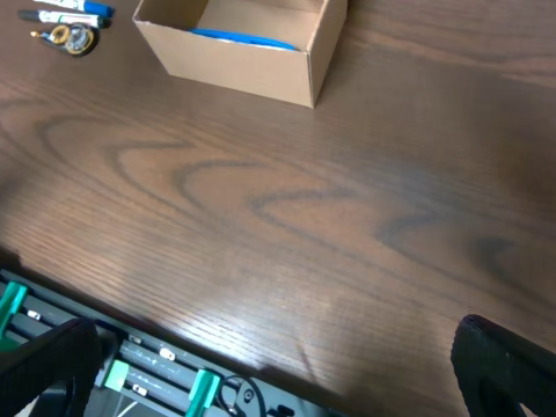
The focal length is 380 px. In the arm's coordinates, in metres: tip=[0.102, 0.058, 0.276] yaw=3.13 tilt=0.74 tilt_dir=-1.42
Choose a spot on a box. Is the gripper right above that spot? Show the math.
Box: pixel (273, 73)
Where the gripper would land: (317, 329)
Gap right in the image ~ -0.034 m
Gap up in the image ~ 0.255 m
Image right, in the arm's axes = (cos(yaw), sin(yaw)) = (cos(3.13), sin(3.13)) = (-1.000, 0.012)
Image up, in the arm's axes = (-sin(yaw), cos(yaw)) = (-0.012, -1.000)
Move = gap right * image right + gap up * image up = -0.034 * (-1.000, 0.012) + 0.255 * (-0.012, -1.000) = (0.031, -0.255) m
New position = tip + move = (0.102, 0.058) + (0.031, -0.255) = (0.133, -0.197) m
Distance to move = sqrt(0.031**2 + (-0.255)**2) = 0.257 m
Lined up (within 0.02 m)? 0.257 >= 0.02, so no
